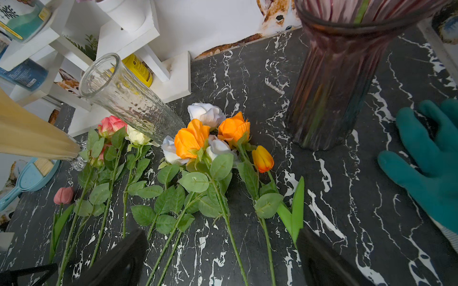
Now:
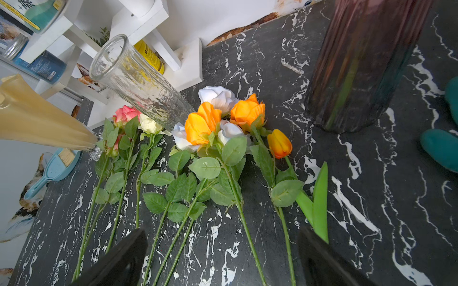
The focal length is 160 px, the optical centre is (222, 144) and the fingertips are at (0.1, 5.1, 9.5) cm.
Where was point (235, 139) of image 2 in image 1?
[222, 156]
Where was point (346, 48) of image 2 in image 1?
[320, 78]
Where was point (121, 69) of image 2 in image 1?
[112, 87]
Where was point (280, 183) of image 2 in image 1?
[263, 196]
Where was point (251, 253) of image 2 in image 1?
[237, 262]
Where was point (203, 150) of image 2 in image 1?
[192, 165]
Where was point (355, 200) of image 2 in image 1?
[327, 211]
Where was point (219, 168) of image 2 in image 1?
[207, 183]
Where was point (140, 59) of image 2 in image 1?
[132, 77]
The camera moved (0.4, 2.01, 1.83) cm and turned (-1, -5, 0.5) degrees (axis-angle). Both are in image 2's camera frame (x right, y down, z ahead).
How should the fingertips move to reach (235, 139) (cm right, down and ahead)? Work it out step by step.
Same point in image 1: (222, 156)
Lens distortion: small, but non-square pixels can throw off triangulation
Depth by eye ≈ 24.7 cm
Right of the camera = (x - centre x) * depth / focal length = (235 - 222) * 24.7 / 160 = 2.0 cm
Down from the camera = (y - centre y) * depth / focal length = (139 - 144) * 24.7 / 160 = -0.8 cm
Offset = (right, down, depth) - fingertips = (2.0, -0.8, 24.7) - (0.1, 5.1, 9.5) = (1.9, -5.9, 15.2) cm
Would closing now pinch that exact spot? no
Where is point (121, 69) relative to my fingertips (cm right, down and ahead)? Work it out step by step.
Same point in image 1: (112, 87)
Lens distortion: small
Without the rotation = (112, 87) rotated by (1, 5, -0.5) degrees = (130, 88)
Shift in y = 88 - 69 = 19 px
Pixels from centre = 88 - 144 = -56 px
Depth = (focal length * move down - pixels from centre * move ahead) / shift = (160 * 2.01 - (-56) * 1.83) / 19 = (321.6 - (-102.48)) / 19 = 424.08 / 19 = 22.3 cm
Right of the camera ≈ -14.1 cm
Down from the camera ≈ -9.8 cm
Offset = (right, down, depth) - fingertips = (-14.1, -9.8, 22.3) - (0.1, 5.1, 9.5) = (-14.2, -14.9, 12.8) cm
Would closing now pinch that exact spot? no
